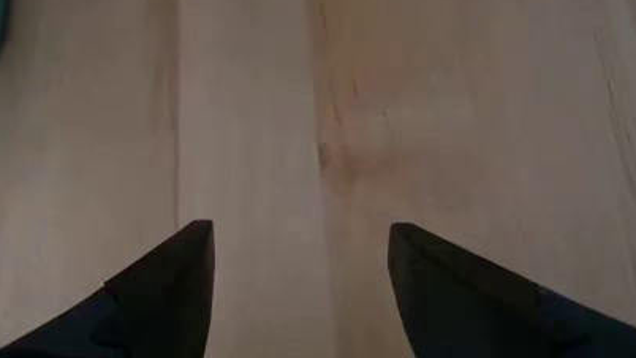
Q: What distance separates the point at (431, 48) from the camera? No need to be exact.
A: It's about 0.17m away.
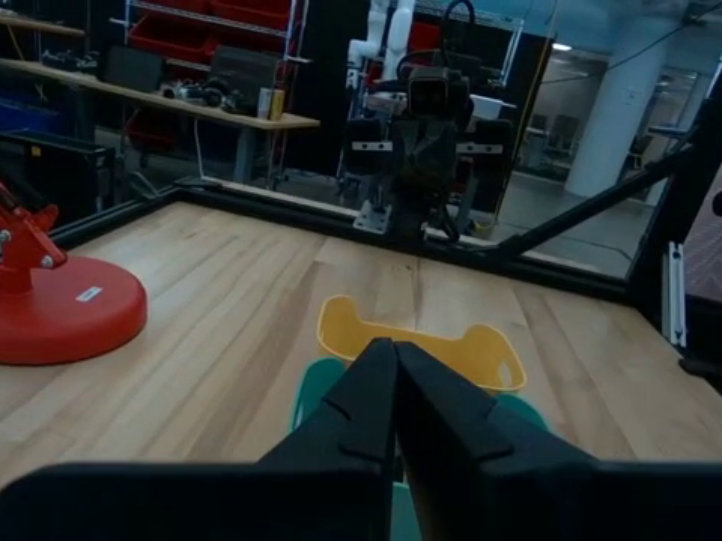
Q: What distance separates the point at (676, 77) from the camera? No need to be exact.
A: It's about 3.76m away.
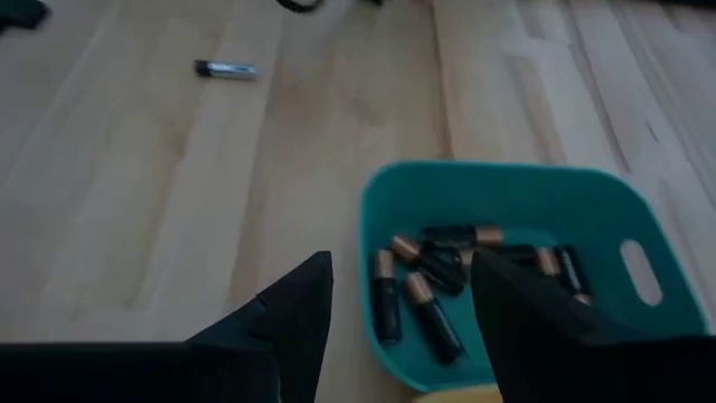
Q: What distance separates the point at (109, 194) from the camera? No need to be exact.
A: It's about 0.22m away.
